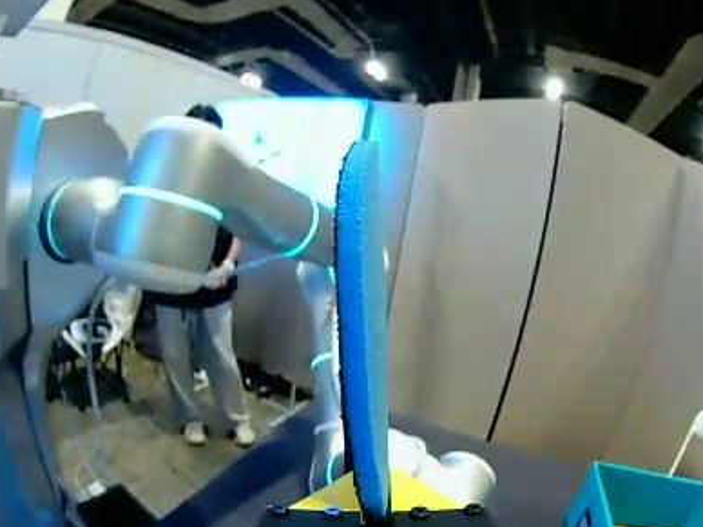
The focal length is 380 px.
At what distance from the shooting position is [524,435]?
4.982 feet

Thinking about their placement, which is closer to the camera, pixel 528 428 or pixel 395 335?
pixel 528 428

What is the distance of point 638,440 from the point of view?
1353 mm

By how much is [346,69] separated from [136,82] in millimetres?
2945

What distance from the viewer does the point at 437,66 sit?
448.2 cm

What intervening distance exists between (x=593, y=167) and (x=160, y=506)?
2.328m

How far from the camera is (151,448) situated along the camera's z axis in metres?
1.612

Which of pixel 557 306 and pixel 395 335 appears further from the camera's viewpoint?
pixel 395 335

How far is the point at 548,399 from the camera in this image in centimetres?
148.5

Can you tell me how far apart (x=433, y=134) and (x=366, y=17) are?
3466 millimetres

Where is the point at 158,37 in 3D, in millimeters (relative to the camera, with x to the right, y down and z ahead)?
(-1989, -2428, 3077)

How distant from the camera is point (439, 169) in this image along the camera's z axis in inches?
72.95

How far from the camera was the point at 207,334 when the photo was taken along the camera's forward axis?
173.8 cm

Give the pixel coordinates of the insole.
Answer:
(357,301)

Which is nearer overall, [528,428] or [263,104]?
[528,428]

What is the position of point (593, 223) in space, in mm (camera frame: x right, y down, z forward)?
(1007, -209, 1378)

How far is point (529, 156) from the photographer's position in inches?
57.13

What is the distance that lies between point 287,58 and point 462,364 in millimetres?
4573
